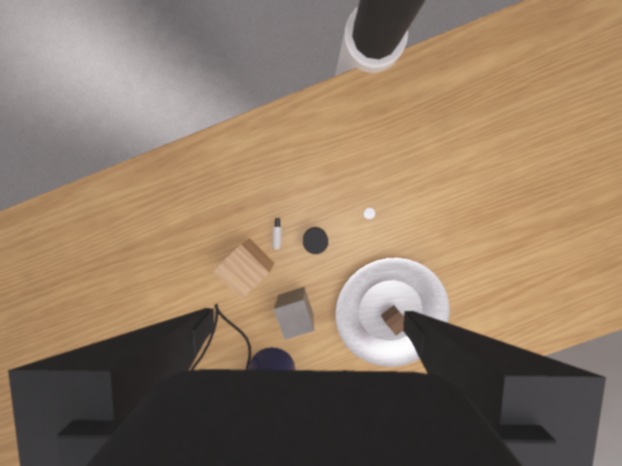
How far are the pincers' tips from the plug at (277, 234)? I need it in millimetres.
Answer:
About 290 millimetres.
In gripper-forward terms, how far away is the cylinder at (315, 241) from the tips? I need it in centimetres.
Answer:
About 27.4 centimetres.
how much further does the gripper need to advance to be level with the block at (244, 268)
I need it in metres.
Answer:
About 0.242 metres.
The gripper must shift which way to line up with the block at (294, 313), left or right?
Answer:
Left.
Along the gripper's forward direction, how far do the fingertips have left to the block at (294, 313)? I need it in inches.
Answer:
About 9.5 inches.
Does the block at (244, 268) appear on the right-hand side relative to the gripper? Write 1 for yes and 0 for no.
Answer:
0
